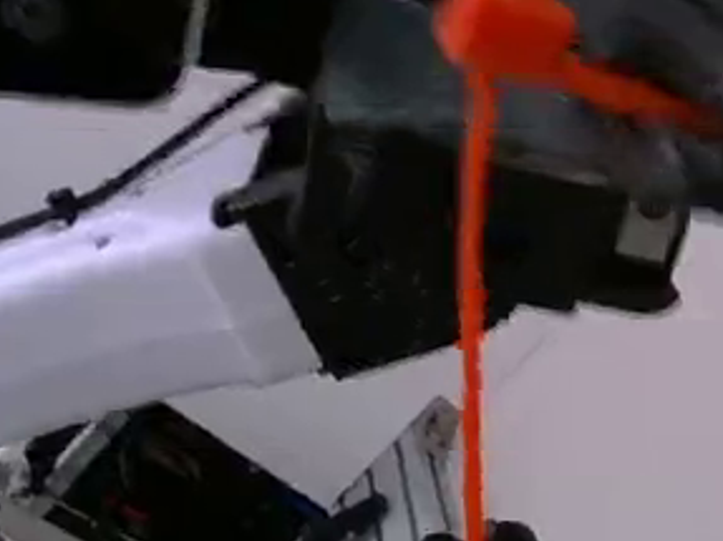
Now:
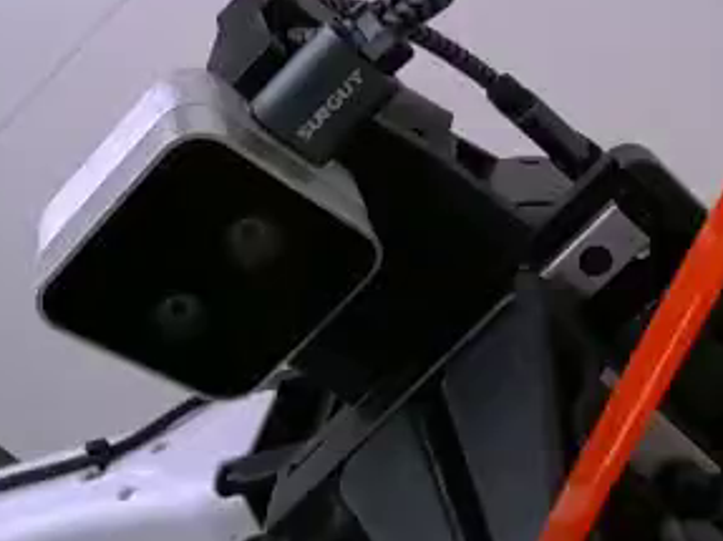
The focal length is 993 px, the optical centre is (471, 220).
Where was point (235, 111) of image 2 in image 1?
moved
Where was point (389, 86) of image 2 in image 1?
moved
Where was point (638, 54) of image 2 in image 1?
out of view
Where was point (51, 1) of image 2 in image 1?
out of view
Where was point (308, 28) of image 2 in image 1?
moved
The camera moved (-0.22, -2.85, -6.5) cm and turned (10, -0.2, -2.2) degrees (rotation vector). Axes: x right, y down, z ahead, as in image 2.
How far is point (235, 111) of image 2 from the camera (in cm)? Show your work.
In image 1: it moved, so can't triangulate
Estimated depth ≈ 15.3 cm
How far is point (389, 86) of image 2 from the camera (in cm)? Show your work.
In image 1: it moved, so can't triangulate
Estimated depth ≈ 15.5 cm
